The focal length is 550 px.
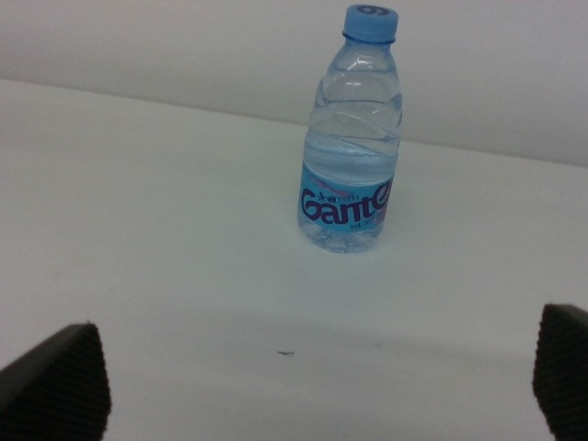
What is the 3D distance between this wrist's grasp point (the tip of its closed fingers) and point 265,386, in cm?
18.5

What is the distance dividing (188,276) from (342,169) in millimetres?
122

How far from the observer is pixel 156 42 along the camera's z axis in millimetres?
599

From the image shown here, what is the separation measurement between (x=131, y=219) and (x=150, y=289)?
0.264 ft

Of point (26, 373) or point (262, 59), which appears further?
point (262, 59)

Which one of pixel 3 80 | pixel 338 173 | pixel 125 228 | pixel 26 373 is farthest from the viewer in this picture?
pixel 3 80

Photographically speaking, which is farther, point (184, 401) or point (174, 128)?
point (174, 128)

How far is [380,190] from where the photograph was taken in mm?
362

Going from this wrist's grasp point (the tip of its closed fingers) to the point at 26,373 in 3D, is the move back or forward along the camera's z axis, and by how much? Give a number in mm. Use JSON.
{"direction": "back", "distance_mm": 20}

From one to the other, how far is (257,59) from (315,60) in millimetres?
62

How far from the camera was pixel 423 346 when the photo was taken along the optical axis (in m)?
0.332

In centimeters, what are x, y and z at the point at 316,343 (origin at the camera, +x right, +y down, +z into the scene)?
(1.3, 7.2, 32.3)

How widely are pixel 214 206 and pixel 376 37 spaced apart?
0.190 m

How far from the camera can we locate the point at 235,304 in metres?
0.344

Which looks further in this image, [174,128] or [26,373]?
[174,128]

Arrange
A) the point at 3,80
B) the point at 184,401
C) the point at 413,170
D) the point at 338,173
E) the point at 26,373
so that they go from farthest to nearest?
the point at 3,80, the point at 413,170, the point at 338,173, the point at 184,401, the point at 26,373

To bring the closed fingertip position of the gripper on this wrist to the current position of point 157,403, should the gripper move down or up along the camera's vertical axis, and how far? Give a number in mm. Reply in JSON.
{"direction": "down", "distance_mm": 59}

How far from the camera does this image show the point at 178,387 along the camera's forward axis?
0.287 m

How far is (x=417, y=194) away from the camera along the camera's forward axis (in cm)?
48.5

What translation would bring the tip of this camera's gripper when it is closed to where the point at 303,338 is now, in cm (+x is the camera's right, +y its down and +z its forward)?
(-0.2, 3.7, 20.7)

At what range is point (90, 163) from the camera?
18.50 inches

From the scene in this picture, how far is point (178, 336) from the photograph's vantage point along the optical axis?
317 millimetres

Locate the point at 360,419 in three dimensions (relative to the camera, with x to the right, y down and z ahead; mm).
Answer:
(34, 102, 283)

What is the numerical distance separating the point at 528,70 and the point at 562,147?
10.0cm

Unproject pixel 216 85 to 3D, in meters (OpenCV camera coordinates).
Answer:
(-0.086, -0.150, 0.615)

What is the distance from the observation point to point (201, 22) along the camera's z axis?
1.910 ft

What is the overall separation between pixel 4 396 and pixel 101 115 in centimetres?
49.7
